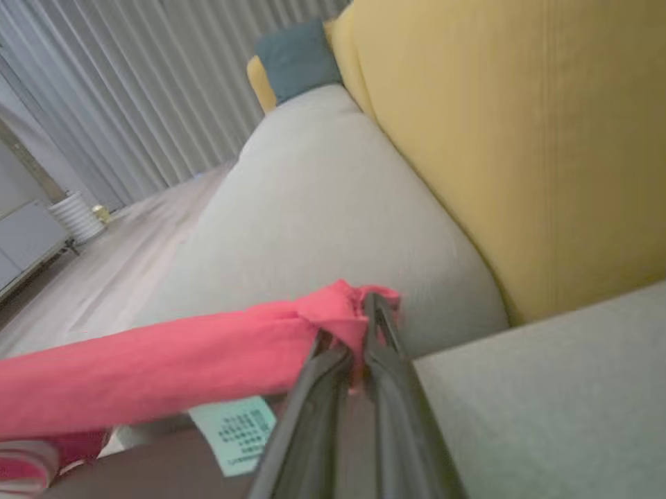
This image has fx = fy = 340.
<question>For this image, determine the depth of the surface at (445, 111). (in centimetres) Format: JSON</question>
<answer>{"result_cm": 44}</answer>
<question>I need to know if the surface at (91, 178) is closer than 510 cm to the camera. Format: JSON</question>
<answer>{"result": true}</answer>
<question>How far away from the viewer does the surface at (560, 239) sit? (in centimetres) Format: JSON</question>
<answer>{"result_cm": 31}</answer>
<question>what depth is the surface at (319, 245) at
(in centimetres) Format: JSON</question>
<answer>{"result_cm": 50}</answer>
